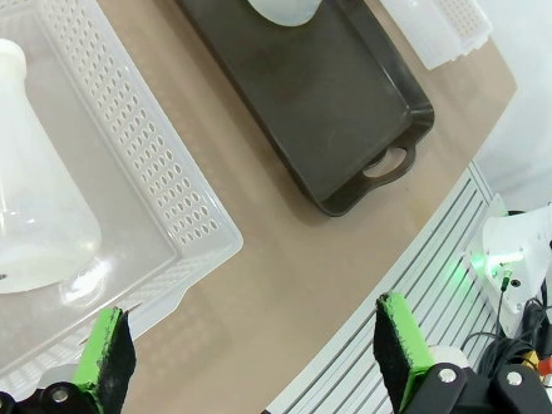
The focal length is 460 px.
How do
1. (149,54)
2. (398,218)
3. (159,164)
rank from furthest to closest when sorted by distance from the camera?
(398,218) > (149,54) > (159,164)

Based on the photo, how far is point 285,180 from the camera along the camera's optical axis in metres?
0.452

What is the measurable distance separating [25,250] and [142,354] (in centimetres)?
14.6

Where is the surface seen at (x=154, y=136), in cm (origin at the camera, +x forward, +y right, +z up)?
(31.3, -8.6, 5.0)

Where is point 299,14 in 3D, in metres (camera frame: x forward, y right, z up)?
(0.487, 0.030, 0.219)

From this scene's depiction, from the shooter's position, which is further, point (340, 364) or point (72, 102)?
point (340, 364)

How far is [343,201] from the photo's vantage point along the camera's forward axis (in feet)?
1.526

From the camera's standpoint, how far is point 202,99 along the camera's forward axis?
0.420m

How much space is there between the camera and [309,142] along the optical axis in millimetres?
480

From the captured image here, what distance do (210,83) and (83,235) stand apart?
0.236m

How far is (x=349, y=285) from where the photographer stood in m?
0.466

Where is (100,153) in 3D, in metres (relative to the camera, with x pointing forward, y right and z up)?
(0.349, -0.142, 0.043)

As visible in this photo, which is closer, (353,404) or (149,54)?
(149,54)

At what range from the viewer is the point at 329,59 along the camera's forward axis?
538 millimetres

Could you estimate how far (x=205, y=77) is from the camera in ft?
1.404

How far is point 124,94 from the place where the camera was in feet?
1.031

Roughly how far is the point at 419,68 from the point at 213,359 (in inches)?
21.05

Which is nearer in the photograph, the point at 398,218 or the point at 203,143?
the point at 203,143

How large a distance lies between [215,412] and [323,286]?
163 millimetres

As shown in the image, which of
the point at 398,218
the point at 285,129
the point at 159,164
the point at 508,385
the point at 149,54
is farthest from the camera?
the point at 398,218

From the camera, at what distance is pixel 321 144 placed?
0.490 meters

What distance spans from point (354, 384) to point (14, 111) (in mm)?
554

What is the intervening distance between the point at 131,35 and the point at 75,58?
0.074m
